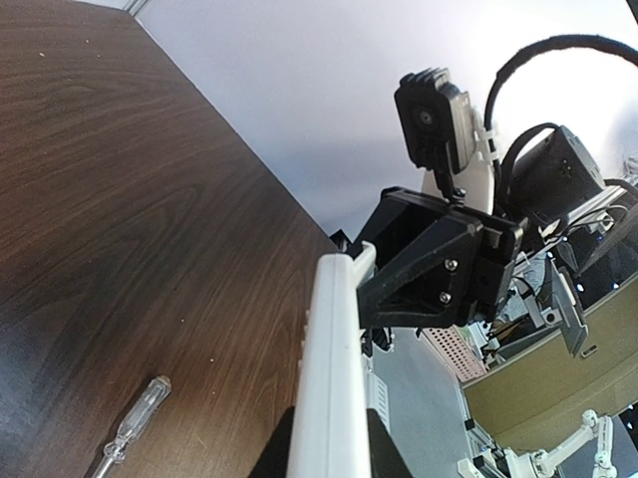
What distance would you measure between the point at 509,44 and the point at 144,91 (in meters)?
0.683

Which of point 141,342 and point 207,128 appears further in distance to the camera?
point 207,128

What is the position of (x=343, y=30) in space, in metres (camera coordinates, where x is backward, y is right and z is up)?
(-0.559, 0.030, 0.425)

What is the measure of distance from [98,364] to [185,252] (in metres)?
0.158

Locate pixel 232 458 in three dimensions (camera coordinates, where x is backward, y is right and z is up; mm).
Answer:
(-220, -74, -163)

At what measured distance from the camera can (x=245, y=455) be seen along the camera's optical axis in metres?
0.231

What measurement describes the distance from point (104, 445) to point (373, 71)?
0.680 meters

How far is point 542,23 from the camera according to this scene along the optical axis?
0.501m

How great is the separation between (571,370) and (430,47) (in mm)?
2635

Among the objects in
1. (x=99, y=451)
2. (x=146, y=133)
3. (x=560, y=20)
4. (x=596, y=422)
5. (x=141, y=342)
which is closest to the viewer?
(x=99, y=451)

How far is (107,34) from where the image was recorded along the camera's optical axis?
0.388m

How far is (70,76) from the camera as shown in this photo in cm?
28.0

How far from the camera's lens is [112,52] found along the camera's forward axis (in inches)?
14.86

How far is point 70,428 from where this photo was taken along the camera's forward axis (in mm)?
137

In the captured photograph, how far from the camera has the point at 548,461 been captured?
2.257ft

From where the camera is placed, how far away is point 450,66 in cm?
57.0

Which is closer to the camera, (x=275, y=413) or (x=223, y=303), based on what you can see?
(x=275, y=413)
